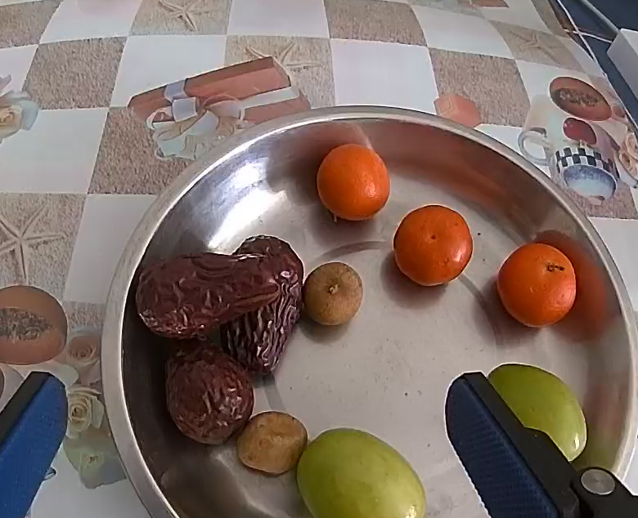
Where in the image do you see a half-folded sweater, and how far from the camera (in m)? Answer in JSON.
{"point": null, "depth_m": null}

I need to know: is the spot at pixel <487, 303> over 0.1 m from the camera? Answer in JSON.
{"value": true}

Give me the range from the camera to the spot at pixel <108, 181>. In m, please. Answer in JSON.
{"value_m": 0.235}

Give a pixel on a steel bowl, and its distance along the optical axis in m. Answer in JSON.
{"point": [417, 133], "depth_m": 0.237}

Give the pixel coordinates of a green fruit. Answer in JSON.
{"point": [361, 488]}

